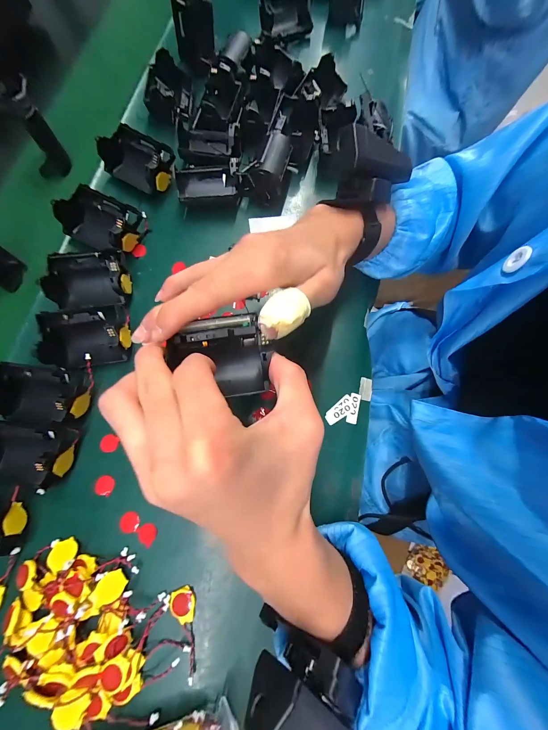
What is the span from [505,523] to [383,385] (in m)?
0.25

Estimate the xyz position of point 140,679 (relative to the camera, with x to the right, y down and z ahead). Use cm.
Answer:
(-10.2, 24.0, 20.1)

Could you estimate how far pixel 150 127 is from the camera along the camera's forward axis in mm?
343

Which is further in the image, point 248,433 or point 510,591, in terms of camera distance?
point 510,591

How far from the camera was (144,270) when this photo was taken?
295 millimetres

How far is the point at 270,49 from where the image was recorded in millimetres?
350

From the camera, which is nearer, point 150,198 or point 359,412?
point 359,412

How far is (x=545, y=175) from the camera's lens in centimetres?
21.9

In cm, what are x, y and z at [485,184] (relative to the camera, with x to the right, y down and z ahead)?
(20.2, -17.3, 25.2)

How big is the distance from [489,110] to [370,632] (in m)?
0.96

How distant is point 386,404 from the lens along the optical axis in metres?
0.41

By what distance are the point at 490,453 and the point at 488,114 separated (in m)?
0.80

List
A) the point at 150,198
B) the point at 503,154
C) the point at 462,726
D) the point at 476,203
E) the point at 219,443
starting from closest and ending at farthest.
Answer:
the point at 219,443
the point at 462,726
the point at 503,154
the point at 476,203
the point at 150,198

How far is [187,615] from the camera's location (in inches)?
8.39

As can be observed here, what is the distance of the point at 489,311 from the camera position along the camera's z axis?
250 mm

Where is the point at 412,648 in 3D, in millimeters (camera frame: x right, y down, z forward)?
(84, 173, 161)

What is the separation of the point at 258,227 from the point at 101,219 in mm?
170

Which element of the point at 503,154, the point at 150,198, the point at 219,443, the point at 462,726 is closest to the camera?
the point at 219,443

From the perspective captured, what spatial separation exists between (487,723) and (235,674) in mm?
166

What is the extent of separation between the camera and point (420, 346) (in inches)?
16.24

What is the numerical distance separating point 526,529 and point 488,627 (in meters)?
0.08

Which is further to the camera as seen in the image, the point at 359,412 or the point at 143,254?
the point at 143,254

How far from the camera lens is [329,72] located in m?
0.34
